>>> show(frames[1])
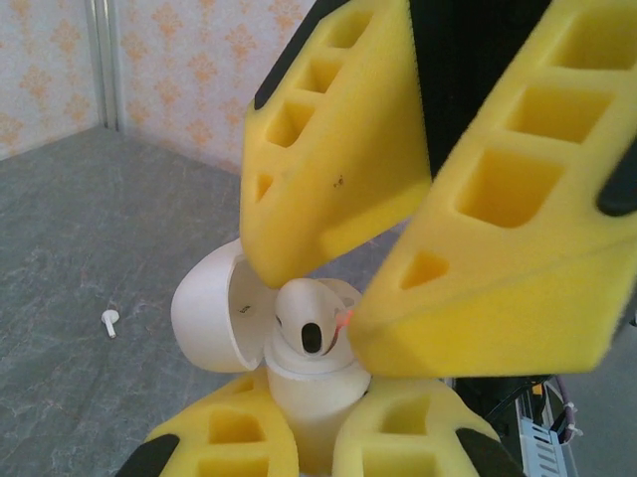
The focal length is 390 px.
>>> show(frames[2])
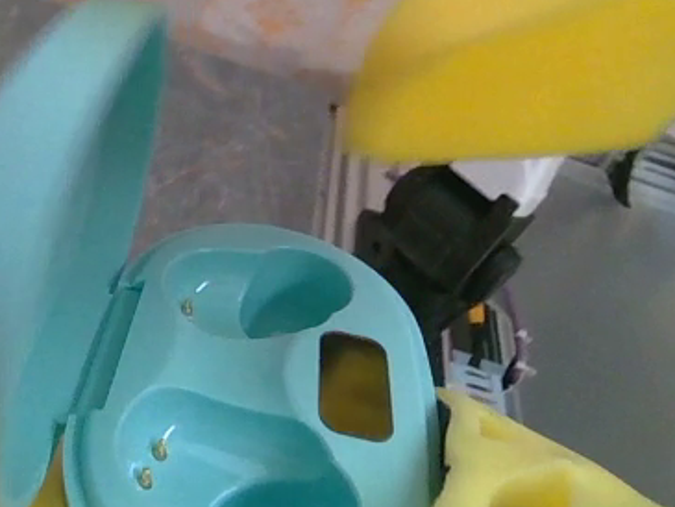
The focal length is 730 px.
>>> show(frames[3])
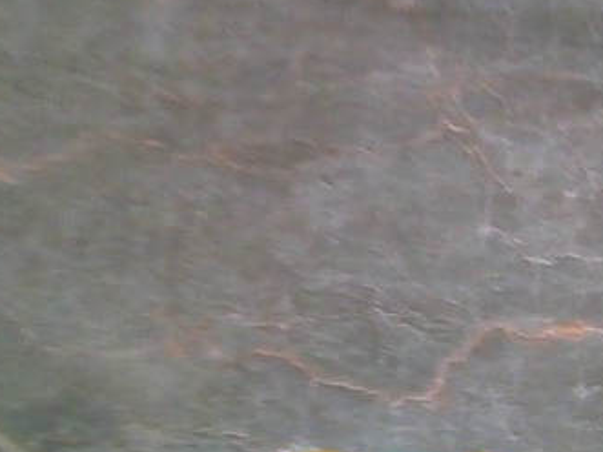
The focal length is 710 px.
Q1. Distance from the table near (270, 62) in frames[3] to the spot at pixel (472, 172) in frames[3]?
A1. Around 12.6 centimeters.

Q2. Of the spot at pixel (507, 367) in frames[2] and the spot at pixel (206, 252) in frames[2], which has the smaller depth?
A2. The nearer one is the spot at pixel (206, 252) in frames[2].

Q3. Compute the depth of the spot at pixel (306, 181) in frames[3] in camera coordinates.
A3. I'd estimate 35.3 centimeters.

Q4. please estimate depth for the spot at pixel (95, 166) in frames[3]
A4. Looks like 42.1 centimeters.

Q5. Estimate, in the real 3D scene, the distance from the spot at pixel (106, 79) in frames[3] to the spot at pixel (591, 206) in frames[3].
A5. About 28.2 centimeters, straight-line.

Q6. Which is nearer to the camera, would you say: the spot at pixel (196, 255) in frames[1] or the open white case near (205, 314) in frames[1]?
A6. The open white case near (205, 314) in frames[1].

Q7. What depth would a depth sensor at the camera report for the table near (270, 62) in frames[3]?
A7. 37.4 centimeters, roughly.

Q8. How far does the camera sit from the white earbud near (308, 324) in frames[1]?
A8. Its depth is about 6.8 centimeters.

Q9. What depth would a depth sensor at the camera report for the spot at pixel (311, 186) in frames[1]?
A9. The depth is 7.7 centimeters.

